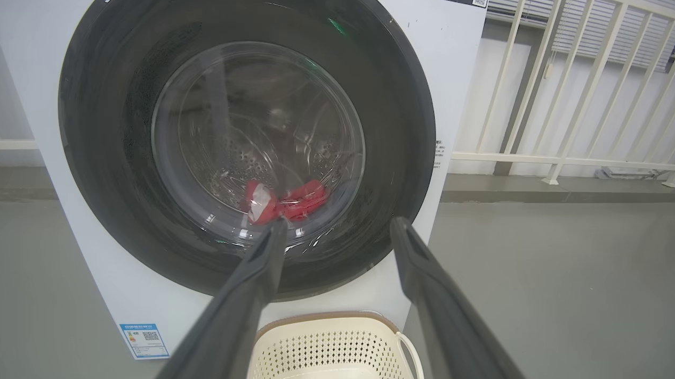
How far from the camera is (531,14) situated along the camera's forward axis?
3.962ft

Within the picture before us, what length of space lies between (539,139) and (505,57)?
0.53m

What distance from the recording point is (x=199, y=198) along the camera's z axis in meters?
0.45

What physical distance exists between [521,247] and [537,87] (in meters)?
0.93

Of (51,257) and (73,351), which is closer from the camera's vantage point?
(73,351)

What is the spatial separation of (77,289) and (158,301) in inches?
19.80

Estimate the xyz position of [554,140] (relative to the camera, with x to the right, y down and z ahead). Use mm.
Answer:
(1284, -290, 1505)

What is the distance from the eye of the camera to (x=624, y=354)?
23.83 inches

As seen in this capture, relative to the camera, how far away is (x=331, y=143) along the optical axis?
0.43 metres

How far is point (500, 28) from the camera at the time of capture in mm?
1281

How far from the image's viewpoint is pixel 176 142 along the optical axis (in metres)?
0.40

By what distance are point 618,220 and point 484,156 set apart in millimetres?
773

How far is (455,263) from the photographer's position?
93.5 centimetres

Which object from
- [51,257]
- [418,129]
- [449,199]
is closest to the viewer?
[418,129]

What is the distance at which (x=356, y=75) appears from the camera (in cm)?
33.0

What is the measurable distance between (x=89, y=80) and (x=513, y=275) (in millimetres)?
1165

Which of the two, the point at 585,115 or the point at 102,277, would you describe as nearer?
the point at 102,277

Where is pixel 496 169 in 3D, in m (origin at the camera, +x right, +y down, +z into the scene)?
(1.057, -0.134, 1.708)

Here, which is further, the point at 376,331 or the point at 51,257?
the point at 51,257

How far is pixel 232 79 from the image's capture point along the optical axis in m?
0.38

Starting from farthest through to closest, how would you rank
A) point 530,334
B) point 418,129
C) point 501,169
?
point 501,169
point 530,334
point 418,129

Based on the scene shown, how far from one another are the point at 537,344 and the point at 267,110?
856mm

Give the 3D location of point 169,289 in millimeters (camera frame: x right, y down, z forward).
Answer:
(-302, 180, 452)
